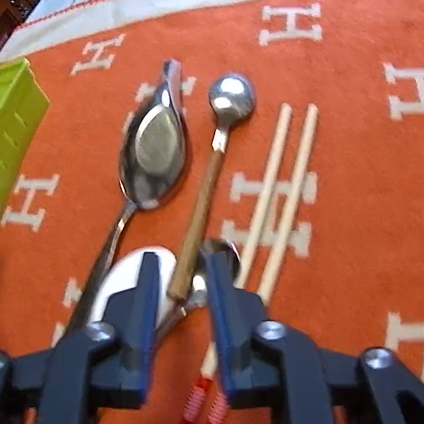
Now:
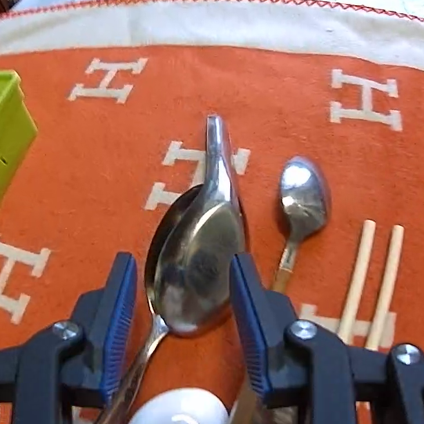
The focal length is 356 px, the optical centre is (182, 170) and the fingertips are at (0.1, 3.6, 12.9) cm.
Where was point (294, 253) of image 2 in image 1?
[224, 138]
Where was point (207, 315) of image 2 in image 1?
[163, 194]
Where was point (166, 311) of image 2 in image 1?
[137, 197]
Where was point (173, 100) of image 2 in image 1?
[143, 57]
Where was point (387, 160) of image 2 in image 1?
[306, 62]
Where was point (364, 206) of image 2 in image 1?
[284, 97]
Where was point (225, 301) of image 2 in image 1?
[174, 181]
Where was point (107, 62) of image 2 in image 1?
[97, 43]
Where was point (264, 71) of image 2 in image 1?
[211, 21]
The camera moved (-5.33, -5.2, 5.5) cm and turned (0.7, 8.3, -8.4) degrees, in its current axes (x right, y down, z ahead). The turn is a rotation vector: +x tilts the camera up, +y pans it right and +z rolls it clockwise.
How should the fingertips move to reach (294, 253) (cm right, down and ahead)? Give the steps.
Match in image 1: (224, 138)
Lens distortion: small
Without the rotation = (224, 138) rotated by (-0.7, -8.3, 8.4) degrees = (176, 145)
Shift in x = 176 - 294 = -118 px
Pixels from centre = 176 - 182 = -6 px
Depth = (focal length · move right - pixels from centre · move ahead) / shift = (356 · (-5.33) - (-6) · 5.5) / (-118) = (-1897.48 - (-33)) / (-118) = -1864.48 / (-118) = 15.8 cm
Right of the camera ≈ 5.2 cm
Down from the camera ≈ 3.9 cm
From the fingertips = (right, down, depth) - fingertips = (5.2, 3.9, 15.8) - (0.1, 3.6, 12.9) = (5.1, 0.3, 2.9) cm
Between the fingers? no
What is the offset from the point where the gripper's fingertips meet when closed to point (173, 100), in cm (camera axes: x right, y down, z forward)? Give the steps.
Match in image 1: (143, 57)
Lens distortion: small
Without the rotation = (143, 57) rotated by (-0.7, -8.3, 8.4) degrees = (107, 51)
Shift in x = 107 - 173 = -66 px
Pixels from centre = 107 - 182 = -75 px
Depth = (focal length · move right - pixels from centre · move ahead) / shift = (356 · (-5.33) - (-75) · 5.5) / (-66) = (-1897.48 - (-412.5)) / (-66) = -1484.98 / (-66) = 22.5 cm
Right of the camera = (x - centre x) · depth / focal length = (173 - 182) · 22.5 / 356 = -0.6 cm
Down from the camera = (y - centre y) · depth / focal length = (100 - 170) · 22.5 / 356 = -4.4 cm
From the fingertips = (right, down, depth) - fingertips = (-0.6, -4.4, 22.5) - (0.1, 3.6, 12.9) = (-0.7, -8.0, 9.6) cm
Between the fingers? no
